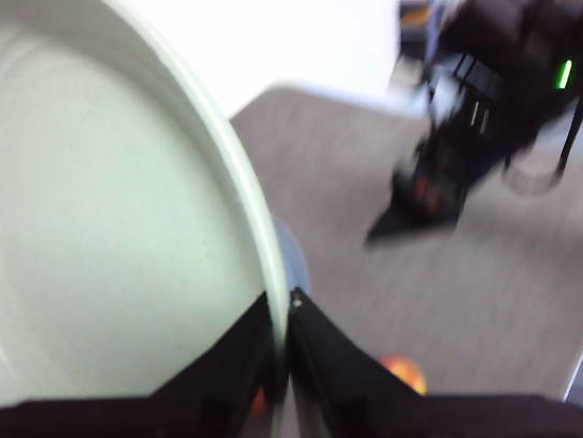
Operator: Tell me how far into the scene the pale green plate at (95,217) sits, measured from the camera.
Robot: about 17.1 centimetres
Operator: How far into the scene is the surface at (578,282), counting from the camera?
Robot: about 70.6 centimetres
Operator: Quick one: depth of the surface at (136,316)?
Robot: about 17.2 centimetres
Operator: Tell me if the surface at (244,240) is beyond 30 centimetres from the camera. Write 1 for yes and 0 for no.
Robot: 0
